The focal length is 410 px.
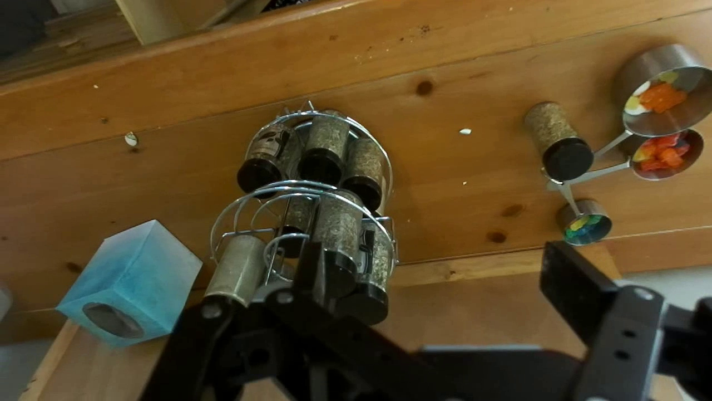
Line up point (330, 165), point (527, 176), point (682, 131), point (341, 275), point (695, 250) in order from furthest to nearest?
point (695, 250), point (527, 176), point (682, 131), point (330, 165), point (341, 275)

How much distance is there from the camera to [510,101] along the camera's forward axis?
45.9cm

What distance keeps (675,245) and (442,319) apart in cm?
35.1

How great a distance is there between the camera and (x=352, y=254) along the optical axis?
31.0 cm

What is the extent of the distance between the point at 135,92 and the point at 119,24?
0.560 metres

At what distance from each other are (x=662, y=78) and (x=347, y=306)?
0.399 metres

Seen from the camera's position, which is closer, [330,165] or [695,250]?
[330,165]

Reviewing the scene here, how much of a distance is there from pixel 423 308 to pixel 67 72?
1.737 ft

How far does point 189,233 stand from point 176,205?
58 mm

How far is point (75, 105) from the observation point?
491mm

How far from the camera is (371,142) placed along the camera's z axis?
46.1 cm

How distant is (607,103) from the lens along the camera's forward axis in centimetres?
45.5

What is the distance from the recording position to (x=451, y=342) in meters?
0.530

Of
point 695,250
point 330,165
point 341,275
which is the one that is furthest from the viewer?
point 695,250

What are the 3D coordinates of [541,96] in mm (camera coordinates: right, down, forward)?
(204, -119, 454)

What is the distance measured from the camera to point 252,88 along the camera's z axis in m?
0.465

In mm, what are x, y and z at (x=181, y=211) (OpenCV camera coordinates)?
(-261, 12, 602)

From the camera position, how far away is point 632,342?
0.292 ft

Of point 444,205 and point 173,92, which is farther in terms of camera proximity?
point 444,205

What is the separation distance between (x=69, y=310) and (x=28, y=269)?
9.82 inches

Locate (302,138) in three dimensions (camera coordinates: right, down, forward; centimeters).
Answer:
(-6.2, -7.1, 45.0)

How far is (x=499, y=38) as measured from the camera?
415 mm

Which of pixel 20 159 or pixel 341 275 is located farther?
pixel 20 159
